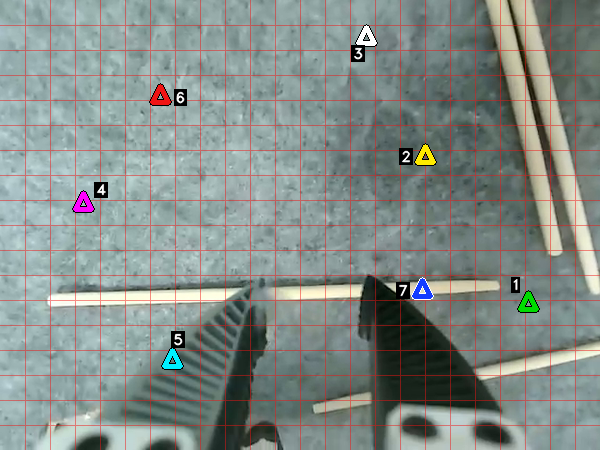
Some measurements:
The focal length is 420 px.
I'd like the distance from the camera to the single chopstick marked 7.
About 188 millimeters
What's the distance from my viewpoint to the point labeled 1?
About 194 millimeters
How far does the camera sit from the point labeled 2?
About 162 millimeters
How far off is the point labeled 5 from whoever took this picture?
About 92 millimeters
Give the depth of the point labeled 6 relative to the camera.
About 151 millimeters
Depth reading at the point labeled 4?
About 168 millimeters
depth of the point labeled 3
About 143 millimeters
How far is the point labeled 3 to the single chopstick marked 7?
About 107 millimeters
